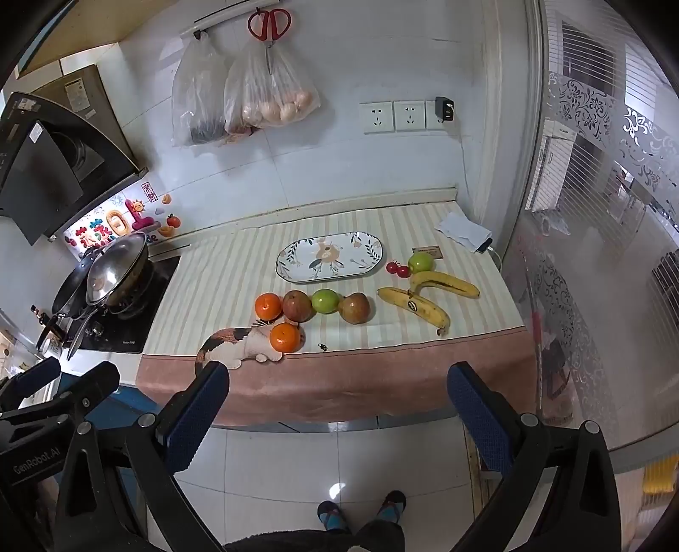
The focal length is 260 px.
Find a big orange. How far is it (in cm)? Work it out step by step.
Position in the image: (284, 338)
Opposite edges: (285, 322), (285, 353)
Apparent span = 353 - 322 = 31 px
Real span: about 6.3 cm
Depth = focal length * real span / apparent span = 260 * 6.3 / 31 = 52.8 cm
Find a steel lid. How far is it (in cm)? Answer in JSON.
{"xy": [119, 261], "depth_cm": 61.4}
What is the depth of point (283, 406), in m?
0.52
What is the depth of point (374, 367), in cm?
48.8
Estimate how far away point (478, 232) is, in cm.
64.3
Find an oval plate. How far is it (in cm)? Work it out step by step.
Position in the image: (338, 255)
Opposite edges: (276, 264), (382, 250)
Apparent span = sqrt((382 - 276)^2 + (264 - 250)^2) = 107 px
Real span: about 28.0 cm
Depth = focal length * real span / apparent span = 260 * 28.0 / 107 = 68.0 cm
